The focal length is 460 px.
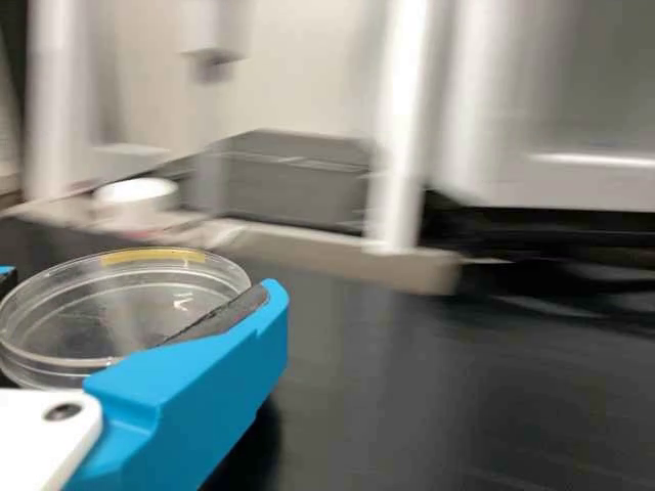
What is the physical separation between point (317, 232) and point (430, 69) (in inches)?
6.10

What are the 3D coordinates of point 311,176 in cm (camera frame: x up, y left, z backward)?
(9.1, 2.1, -61.2)

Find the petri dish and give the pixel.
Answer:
(114, 318)

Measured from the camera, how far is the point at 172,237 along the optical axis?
36.7 centimetres

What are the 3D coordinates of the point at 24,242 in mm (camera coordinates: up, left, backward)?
(1, 207, -318)

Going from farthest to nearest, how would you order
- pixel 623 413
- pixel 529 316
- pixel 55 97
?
pixel 55 97
pixel 529 316
pixel 623 413

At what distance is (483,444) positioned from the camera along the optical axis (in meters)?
0.17

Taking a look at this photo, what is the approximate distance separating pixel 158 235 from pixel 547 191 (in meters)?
0.28

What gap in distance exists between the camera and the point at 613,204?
31.7 cm

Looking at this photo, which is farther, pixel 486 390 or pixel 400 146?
pixel 400 146

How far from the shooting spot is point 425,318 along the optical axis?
25.3 centimetres

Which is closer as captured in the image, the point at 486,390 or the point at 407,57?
the point at 486,390

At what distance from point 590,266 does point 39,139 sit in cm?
46.4

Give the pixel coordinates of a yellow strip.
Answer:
(155, 257)

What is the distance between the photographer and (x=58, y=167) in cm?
41.0

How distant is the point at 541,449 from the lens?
170 mm

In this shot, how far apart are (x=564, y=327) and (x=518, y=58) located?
0.16m

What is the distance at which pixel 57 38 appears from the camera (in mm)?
396

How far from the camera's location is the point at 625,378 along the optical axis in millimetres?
215
